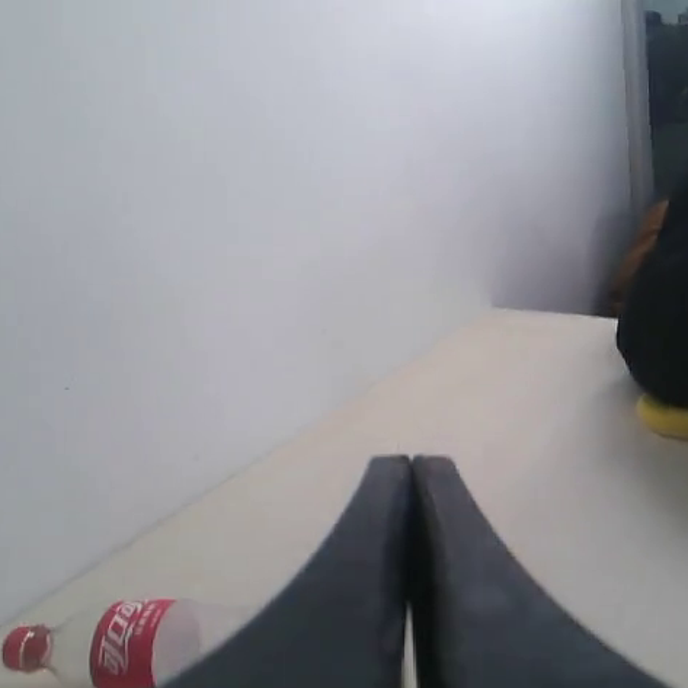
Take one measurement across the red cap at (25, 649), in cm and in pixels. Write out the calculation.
Physical span ≈ 3.1 cm
Endpoints: (2, 649), (48, 649)
Apparent span = 48 - 2 = 46 px
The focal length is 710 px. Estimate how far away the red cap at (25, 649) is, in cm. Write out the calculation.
Distance = focal length · physical span / apparent span = 710 · 3.1 / 46 = 47.8 cm
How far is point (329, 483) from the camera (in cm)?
71.5
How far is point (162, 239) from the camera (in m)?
0.664
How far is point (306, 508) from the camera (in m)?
0.679
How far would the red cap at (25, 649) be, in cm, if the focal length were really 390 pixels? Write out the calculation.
Distance = focal length · physical span / apparent span = 390 · 3.1 / 46 = 26.3 cm
